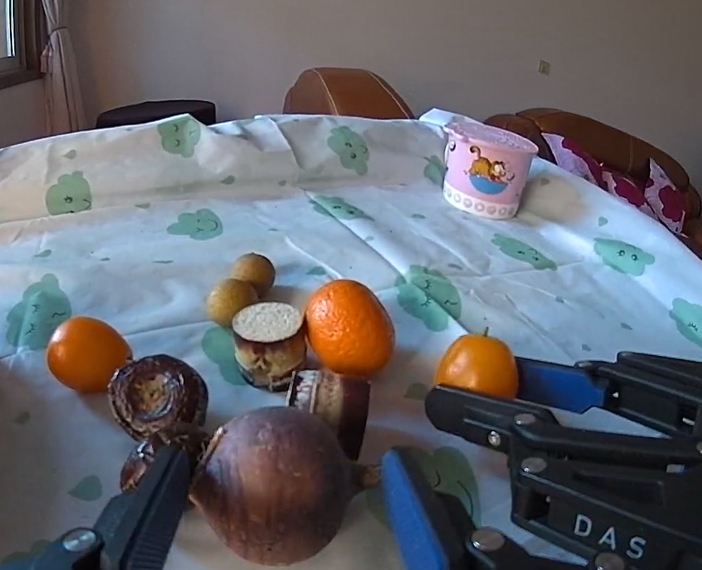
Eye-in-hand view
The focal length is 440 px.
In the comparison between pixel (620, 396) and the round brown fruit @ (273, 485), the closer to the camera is the round brown fruit @ (273, 485).
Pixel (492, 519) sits 14 cm from the camera.
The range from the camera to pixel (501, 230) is 41 cm.
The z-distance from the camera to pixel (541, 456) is 10 cm.
